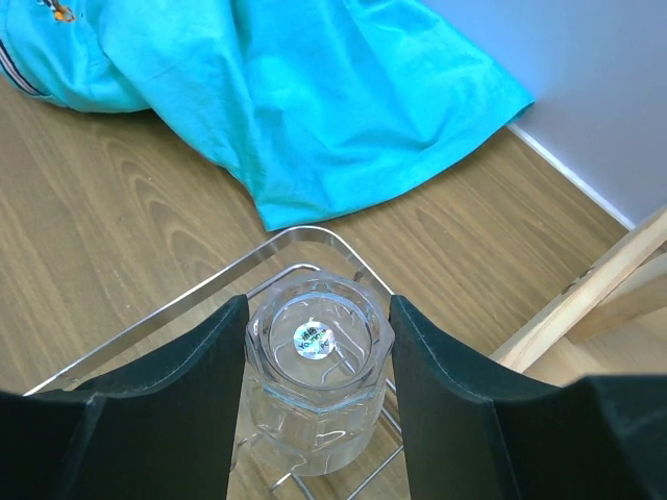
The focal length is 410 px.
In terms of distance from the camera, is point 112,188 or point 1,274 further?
point 112,188

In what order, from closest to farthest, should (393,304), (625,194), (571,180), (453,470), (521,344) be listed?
(453,470), (393,304), (521,344), (625,194), (571,180)

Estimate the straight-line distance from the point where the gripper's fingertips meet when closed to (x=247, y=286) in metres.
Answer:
0.165

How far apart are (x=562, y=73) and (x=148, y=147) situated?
0.360 metres

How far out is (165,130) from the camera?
36.5cm

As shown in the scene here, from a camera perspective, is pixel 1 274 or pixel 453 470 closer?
pixel 453 470

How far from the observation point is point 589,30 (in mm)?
309

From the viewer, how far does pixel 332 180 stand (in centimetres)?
32.9

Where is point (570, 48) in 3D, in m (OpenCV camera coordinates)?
(0.189, -0.164, 0.326)

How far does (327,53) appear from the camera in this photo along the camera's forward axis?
32.9 centimetres

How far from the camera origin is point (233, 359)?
0.122 meters

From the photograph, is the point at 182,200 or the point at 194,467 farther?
the point at 182,200

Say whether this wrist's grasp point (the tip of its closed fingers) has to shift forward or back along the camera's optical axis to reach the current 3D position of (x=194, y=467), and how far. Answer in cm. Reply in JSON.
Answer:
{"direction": "back", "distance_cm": 5.9}

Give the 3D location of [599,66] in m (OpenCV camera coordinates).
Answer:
(0.206, -0.145, 0.315)

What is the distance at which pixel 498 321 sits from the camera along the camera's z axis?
305 millimetres

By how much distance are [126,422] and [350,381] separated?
0.077 m

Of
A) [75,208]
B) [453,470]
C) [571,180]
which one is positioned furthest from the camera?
[571,180]

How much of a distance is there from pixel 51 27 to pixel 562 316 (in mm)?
446

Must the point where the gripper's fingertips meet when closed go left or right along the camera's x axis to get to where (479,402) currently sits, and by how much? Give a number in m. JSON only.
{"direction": "right", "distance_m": 0.026}

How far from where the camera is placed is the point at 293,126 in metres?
0.318

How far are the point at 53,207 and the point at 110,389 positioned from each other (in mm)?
318

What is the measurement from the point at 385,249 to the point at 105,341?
0.212m

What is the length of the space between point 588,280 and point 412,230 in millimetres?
130

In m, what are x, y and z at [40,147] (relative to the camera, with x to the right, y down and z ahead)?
(-0.255, -0.090, 0.348)

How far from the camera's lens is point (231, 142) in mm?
311

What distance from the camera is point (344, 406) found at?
5.25 inches

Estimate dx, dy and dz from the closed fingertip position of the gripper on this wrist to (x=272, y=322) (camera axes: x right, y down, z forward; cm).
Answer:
(-1.4, 0.3, -1.7)
